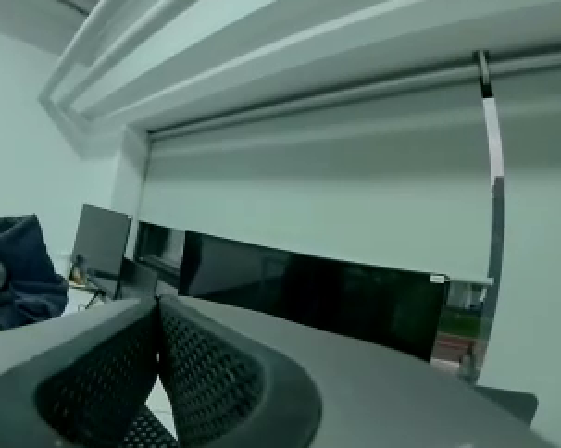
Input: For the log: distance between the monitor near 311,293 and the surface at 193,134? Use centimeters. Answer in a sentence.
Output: The segment joining the monitor near 311,293 and the surface at 193,134 has a length of 123.9 cm.
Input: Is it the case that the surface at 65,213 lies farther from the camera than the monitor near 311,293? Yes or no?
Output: Yes
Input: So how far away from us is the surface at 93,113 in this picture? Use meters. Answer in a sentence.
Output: In this image, the depth of the surface at 93,113 is roughly 1.852 m.
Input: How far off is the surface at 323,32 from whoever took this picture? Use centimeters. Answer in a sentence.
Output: The surface at 323,32 appears at a camera distance of 85.1 cm.
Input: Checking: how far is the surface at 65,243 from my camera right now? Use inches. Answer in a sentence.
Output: The surface at 65,243 lies at roughly 73.8 in from the camera.
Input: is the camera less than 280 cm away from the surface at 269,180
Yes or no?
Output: Yes
